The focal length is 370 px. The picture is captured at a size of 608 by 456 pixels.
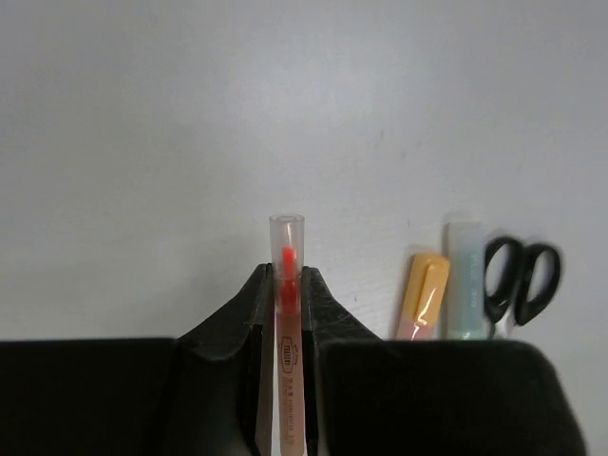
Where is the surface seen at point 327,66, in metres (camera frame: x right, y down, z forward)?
(0.012, -0.098, 0.216)

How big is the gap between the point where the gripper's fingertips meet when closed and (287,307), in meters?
0.014

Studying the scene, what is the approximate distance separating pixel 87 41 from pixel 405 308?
0.238 meters

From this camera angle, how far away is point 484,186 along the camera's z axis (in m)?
0.246

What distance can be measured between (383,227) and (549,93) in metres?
0.144

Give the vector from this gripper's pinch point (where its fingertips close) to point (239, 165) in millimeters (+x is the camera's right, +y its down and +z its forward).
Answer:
(-33, -55, 67)

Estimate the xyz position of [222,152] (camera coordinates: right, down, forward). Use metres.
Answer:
(-0.048, -0.046, 0.214)

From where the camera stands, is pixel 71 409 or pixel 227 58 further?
pixel 227 58

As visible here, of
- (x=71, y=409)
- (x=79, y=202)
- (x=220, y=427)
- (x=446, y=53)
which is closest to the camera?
(x=71, y=409)

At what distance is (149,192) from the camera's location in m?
0.210

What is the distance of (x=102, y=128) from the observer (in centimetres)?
20.0

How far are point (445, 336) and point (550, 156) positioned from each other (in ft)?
0.469

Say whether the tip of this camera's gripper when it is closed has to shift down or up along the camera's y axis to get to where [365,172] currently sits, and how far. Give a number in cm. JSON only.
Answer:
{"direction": "up", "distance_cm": 5.4}

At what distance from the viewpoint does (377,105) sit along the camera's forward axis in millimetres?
225

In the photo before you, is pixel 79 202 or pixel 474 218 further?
pixel 474 218

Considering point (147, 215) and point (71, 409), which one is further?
point (147, 215)

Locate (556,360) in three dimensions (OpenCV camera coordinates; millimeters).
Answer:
(190, 97, 280)

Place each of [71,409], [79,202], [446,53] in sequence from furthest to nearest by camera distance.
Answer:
[446,53]
[79,202]
[71,409]

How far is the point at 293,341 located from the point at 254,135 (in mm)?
124

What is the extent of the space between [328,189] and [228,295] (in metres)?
0.089

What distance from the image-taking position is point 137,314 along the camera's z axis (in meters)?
0.219

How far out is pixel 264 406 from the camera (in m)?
0.097

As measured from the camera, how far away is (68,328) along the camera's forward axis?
213 millimetres

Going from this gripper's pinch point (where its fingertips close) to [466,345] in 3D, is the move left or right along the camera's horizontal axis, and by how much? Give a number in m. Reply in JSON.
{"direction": "right", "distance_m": 0.021}

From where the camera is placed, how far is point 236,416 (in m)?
0.063

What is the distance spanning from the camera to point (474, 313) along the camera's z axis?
0.801 feet

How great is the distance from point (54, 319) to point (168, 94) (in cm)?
14.4
